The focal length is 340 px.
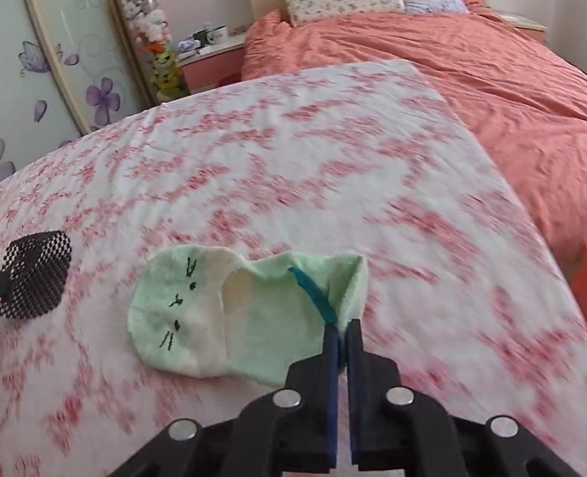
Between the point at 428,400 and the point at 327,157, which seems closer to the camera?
the point at 428,400

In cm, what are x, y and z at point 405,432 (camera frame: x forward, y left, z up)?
(6.4, -2.4, -4.5)

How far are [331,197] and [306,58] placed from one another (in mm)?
1165

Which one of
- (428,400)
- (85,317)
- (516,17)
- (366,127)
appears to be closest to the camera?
(428,400)

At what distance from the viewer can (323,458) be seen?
6.2 cm

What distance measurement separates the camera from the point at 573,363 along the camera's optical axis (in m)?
0.109

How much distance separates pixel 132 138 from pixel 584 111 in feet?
3.770

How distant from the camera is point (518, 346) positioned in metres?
0.125

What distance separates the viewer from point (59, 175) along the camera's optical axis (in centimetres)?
36.3

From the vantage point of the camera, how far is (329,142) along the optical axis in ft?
0.850

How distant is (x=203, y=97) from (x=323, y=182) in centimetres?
25.3

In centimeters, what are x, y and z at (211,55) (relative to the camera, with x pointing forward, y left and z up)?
(166.6, 49.9, 103.0)

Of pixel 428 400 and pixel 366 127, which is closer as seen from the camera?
pixel 428 400

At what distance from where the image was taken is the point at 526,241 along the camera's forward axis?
0.527 feet

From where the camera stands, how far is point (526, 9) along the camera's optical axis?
5.484 ft

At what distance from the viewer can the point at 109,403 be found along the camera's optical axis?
0.485 ft

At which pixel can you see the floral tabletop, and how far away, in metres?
(289,168), 0.245 metres

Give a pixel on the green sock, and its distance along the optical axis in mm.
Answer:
(235, 318), 151 mm

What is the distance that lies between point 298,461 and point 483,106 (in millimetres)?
933
